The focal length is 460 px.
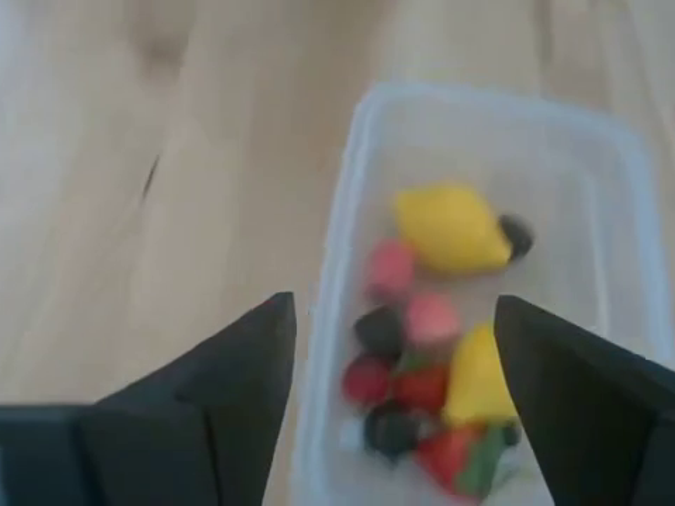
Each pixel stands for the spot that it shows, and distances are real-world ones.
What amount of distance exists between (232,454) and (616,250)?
271 mm

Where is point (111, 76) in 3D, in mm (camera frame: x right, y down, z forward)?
(-135, -106, 277)

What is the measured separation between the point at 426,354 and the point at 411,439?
0.04 meters

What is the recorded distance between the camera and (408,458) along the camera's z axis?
212mm

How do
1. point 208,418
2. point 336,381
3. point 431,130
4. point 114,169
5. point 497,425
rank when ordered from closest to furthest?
point 208,418, point 497,425, point 336,381, point 114,169, point 431,130

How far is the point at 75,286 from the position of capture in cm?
23.8

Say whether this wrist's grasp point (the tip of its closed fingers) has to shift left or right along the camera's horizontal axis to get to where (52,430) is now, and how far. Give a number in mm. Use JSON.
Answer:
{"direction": "left", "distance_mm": 35}

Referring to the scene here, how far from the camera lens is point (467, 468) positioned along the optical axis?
19.2 cm

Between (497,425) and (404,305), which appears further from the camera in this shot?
(404,305)

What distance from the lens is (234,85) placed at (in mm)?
282

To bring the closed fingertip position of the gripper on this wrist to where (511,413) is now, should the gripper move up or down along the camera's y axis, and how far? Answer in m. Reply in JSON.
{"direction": "down", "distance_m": 0.050}

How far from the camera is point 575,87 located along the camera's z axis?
0.30 meters

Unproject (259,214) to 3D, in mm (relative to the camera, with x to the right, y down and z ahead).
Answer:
(-44, -22, 260)

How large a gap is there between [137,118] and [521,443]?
27.1 centimetres

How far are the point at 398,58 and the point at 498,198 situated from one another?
11.5cm

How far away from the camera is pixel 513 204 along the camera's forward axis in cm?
27.6

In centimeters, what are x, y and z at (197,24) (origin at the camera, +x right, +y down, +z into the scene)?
(-9.0, -14.7, 29.5)

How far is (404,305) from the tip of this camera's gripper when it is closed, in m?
0.12

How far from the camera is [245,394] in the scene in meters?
0.07

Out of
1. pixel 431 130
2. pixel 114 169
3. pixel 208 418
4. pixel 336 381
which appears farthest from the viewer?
pixel 431 130

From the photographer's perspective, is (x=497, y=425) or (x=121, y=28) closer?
(x=497, y=425)

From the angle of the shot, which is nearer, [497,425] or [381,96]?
[497,425]

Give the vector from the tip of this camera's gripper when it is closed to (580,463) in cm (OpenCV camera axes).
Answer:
(2.7, 1.7, -3.5)

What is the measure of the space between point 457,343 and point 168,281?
0.15 metres

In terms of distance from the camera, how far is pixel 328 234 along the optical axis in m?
0.26

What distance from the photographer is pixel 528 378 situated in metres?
0.09

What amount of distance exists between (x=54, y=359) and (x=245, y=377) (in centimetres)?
19.7
